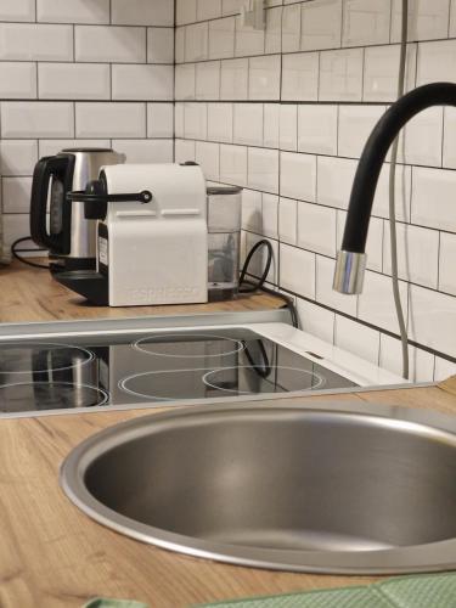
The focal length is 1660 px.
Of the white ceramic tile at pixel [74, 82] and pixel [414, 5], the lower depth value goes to pixel [414, 5].
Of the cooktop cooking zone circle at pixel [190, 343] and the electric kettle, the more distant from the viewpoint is the electric kettle.
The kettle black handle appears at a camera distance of 2.95 meters.
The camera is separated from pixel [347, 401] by 2.18 meters.
